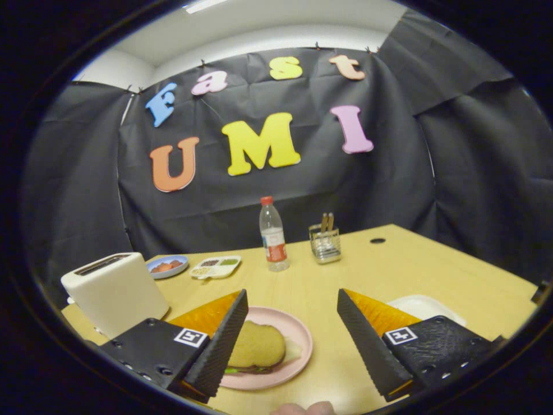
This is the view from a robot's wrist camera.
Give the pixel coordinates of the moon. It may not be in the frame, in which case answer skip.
skip

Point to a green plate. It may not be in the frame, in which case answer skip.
skip

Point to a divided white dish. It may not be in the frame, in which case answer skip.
(215, 267)

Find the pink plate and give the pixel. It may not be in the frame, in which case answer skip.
(296, 334)

